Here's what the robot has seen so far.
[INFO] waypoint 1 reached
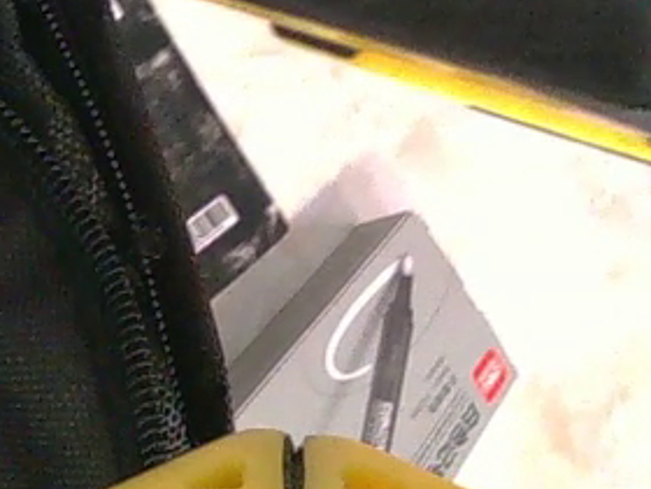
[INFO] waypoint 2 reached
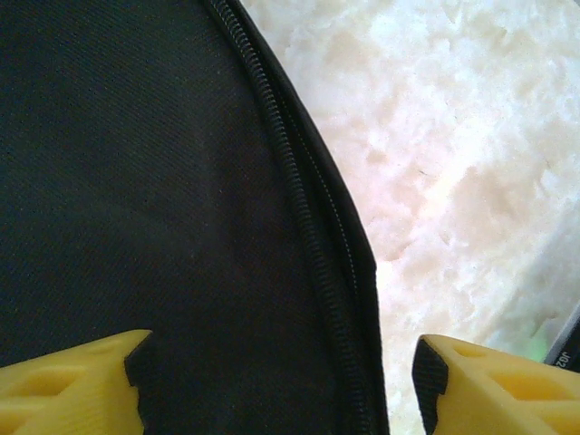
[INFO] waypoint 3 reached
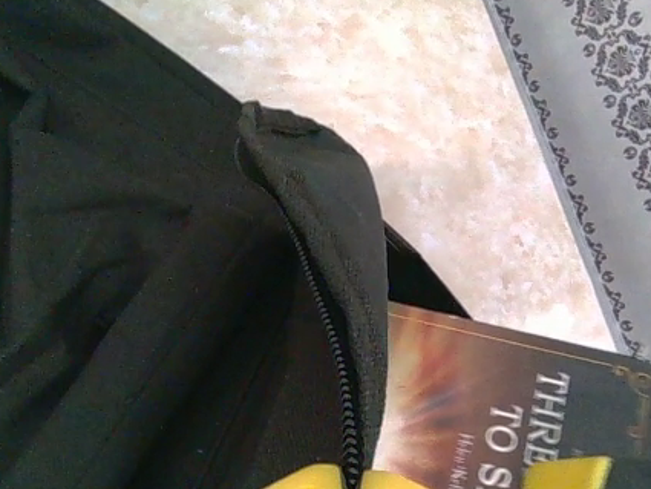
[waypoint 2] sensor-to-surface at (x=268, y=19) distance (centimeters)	22.2
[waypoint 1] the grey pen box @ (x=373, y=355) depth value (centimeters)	32.1
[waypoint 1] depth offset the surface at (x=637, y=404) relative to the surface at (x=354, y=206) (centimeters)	10.8
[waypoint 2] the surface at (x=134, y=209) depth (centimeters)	18.3
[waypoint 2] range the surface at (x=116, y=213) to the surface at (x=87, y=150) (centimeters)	3.6
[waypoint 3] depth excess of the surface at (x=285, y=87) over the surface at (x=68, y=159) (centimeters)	21.0
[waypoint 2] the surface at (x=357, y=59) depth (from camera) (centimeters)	23.3
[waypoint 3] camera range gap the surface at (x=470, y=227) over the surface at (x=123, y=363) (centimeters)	28.7
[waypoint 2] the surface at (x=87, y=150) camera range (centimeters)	18.1
